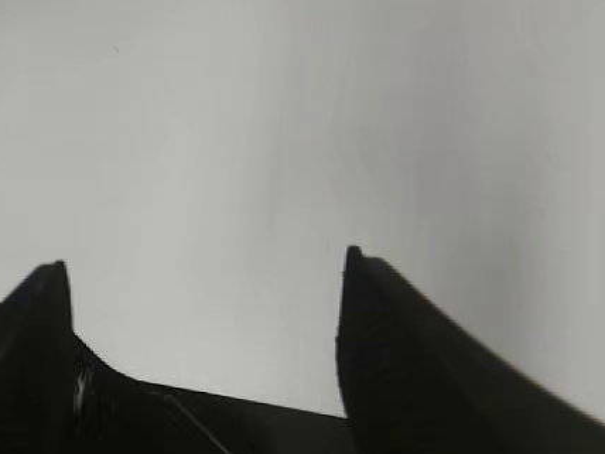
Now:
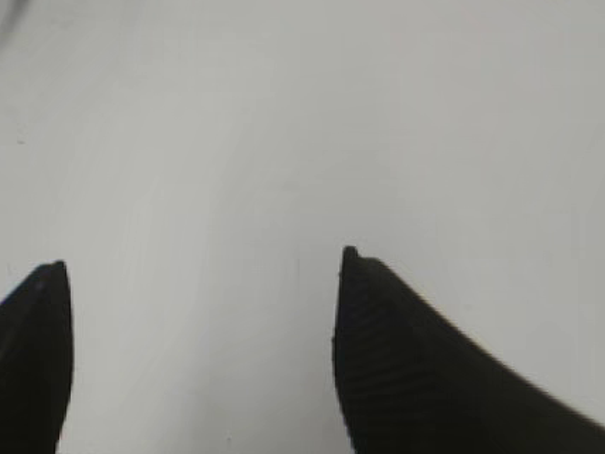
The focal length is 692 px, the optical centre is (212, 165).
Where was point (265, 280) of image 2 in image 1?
[379, 217]
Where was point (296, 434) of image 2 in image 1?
hidden
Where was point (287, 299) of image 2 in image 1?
[403, 239]
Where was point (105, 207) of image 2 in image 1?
[207, 127]
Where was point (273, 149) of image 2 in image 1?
[395, 56]
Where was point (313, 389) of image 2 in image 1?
hidden
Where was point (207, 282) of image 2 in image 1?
[317, 217]
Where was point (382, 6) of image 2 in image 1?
out of view
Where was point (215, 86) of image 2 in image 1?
out of view
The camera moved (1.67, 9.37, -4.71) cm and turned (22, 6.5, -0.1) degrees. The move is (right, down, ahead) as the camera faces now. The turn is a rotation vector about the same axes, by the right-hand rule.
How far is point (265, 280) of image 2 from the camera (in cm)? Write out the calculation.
Same point in image 1: (379, 217)
Lens distortion: small
With the camera's turn undone = (379, 217) rotated by (-22, -6.5, 0.1) degrees = (310, 503)
Shift in y = 503 - 280 = 223 px
Pixels from centre = 503 - 165 = 338 px
Depth = (focal length × move down - pixels from centre × move ahead) / shift = (692 × 9.37 - 338 × (-4.71)) / 223 = (6484.04 - (-1591.98)) / 223 = 8076.02 / 223 = 36.2 cm
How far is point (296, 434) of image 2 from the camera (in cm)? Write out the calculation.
Same point in image 1: hidden, so can't triangulate
Depth by eye ≈ 31.9 cm
